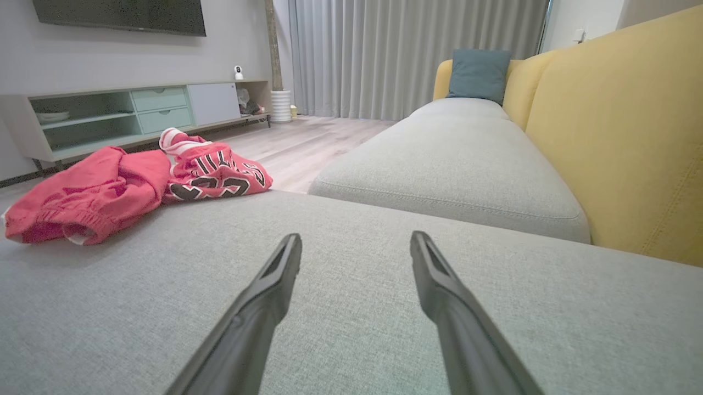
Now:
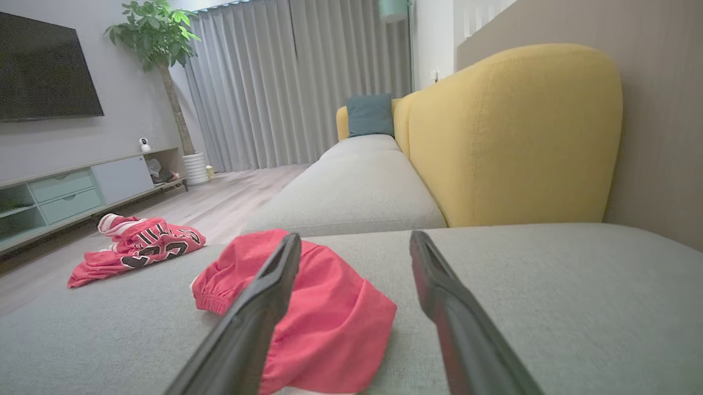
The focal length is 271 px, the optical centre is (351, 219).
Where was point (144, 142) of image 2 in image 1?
[238, 71]
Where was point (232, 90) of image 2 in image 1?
[330, 27]
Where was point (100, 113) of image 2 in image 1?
[203, 33]
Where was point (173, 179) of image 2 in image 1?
[259, 112]
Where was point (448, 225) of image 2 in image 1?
[593, 240]
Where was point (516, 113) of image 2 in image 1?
out of view
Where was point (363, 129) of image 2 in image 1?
[467, 90]
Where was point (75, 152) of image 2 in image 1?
[176, 69]
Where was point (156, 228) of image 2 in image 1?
[216, 155]
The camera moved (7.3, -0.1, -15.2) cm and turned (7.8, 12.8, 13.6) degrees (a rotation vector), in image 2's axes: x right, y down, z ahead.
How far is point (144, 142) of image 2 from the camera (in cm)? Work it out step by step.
Match in image 1: (238, 71)
Lens distortion: small
Without the rotation = (238, 71) rotated by (-7.8, -12.8, -13.6) degrees = (137, 138)
Shift in x = 137 − 144 = -7 px, too small to triangulate
Depth by eye ≈ 281.6 cm
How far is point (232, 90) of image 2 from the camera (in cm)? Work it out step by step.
Match in image 1: (330, 27)
Lens distortion: small
Without the rotation = (330, 27) rotated by (-7.8, -12.8, -13.6) degrees = (231, 85)
Shift in y = 85 − 90 = -5 px, too small to triangulate
Depth by eye ≈ 362.8 cm
